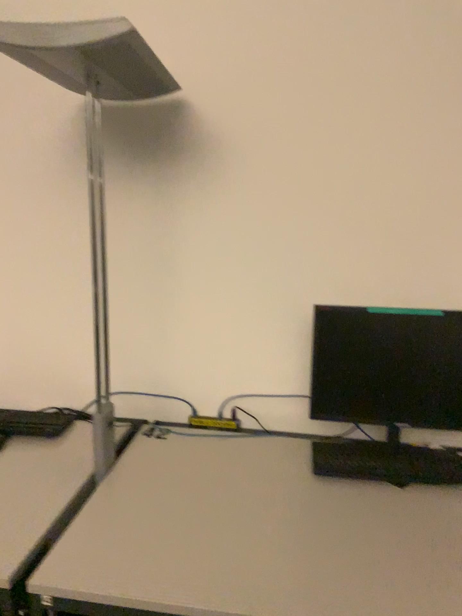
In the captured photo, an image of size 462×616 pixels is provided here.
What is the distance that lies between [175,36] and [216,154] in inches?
15.7

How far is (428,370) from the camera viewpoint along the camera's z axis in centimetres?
153

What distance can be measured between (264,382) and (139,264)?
634mm

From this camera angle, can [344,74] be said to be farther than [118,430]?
No

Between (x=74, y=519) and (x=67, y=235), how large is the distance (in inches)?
40.0

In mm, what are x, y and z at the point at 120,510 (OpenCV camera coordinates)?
(-288, 549, 1344)

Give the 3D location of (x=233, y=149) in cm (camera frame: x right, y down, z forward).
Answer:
(1, -52, 174)

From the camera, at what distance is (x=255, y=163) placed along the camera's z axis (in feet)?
5.70

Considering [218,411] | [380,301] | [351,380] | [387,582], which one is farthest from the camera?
[218,411]

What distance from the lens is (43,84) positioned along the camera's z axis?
5.85ft

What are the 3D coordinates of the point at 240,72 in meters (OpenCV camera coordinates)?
(0.03, -0.75, 1.68)

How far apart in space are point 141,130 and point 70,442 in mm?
1087

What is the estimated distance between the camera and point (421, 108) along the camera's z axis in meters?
1.62

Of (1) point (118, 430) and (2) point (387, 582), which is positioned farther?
(1) point (118, 430)

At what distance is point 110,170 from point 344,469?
4.15ft

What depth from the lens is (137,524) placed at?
1287 millimetres

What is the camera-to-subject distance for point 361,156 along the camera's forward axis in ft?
5.51

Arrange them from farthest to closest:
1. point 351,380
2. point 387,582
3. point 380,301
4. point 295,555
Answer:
point 380,301, point 351,380, point 295,555, point 387,582

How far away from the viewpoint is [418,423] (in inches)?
60.7

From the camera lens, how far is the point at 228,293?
1.85 meters

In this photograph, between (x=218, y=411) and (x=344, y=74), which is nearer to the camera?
(x=344, y=74)

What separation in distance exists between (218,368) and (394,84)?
1132mm

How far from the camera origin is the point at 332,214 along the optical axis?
173 cm
